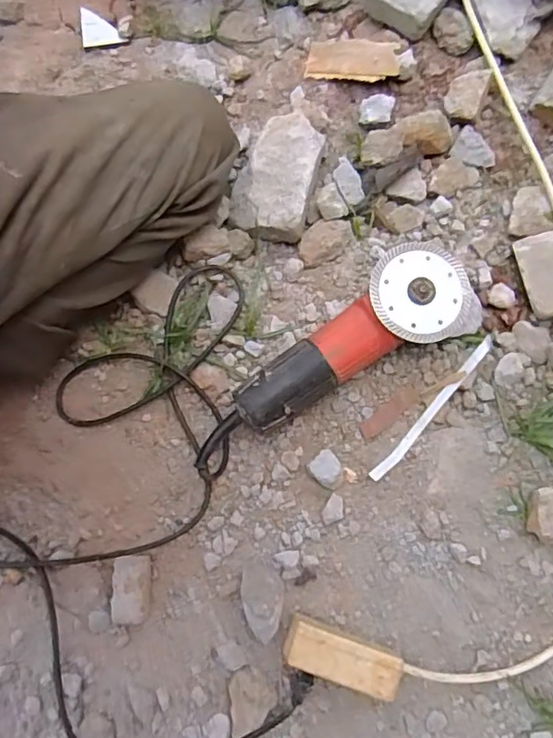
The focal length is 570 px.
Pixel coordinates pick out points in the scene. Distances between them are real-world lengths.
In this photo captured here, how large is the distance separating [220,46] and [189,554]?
25.63 inches

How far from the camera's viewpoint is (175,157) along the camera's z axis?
0.560m

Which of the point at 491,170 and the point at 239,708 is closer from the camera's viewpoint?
the point at 239,708

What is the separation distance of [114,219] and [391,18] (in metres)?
0.476

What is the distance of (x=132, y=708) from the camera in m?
0.612

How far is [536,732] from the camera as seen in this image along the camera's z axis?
0.604 m

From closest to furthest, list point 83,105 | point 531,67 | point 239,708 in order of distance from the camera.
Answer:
point 83,105 → point 239,708 → point 531,67

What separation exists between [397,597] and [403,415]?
194mm

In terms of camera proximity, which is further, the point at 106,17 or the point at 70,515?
the point at 106,17

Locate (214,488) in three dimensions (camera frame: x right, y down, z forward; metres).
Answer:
(-0.068, 0.127, 0.634)

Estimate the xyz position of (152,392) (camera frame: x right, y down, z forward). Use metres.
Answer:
(-0.138, 0.023, 0.635)

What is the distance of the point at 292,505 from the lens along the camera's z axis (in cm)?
63.8

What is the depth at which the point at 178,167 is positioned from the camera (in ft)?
1.849

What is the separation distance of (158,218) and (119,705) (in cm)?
50.2

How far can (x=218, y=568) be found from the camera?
0.631 metres

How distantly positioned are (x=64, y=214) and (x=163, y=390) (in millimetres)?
222

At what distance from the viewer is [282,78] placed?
2.451ft

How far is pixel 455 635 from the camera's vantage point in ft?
2.069

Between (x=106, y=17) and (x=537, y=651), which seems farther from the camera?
(x=106, y=17)

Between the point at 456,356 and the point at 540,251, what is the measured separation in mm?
158

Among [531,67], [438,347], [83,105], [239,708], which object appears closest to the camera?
[83,105]

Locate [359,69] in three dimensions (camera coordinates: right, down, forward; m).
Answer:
(0.107, -0.390, 0.716)

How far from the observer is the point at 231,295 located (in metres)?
0.668
